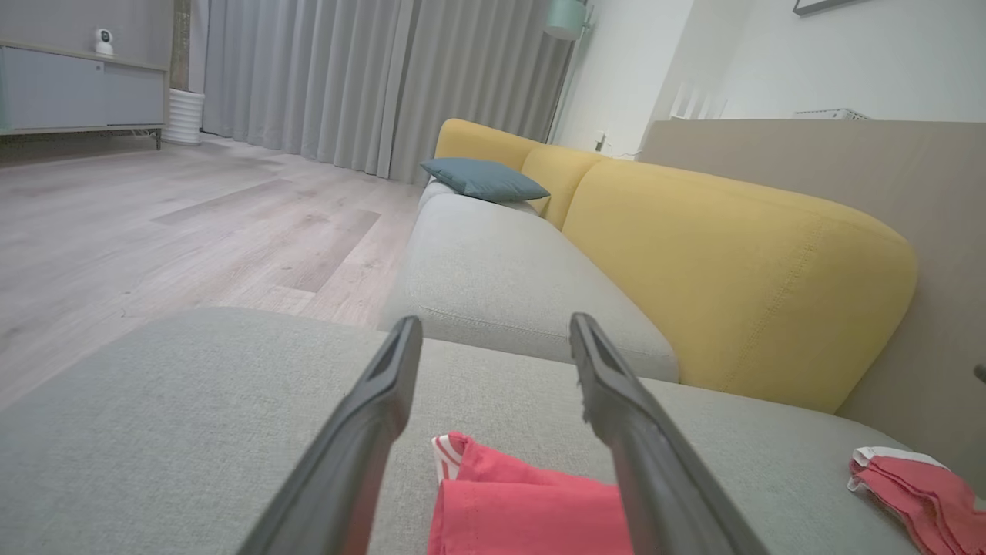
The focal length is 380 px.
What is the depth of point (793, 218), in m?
0.63
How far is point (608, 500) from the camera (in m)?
0.21
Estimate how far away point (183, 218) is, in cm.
147.8
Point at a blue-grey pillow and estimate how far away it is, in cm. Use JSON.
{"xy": [484, 179], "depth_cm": 168.2}
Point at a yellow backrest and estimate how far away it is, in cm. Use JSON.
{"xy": [768, 276], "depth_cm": 63.3}
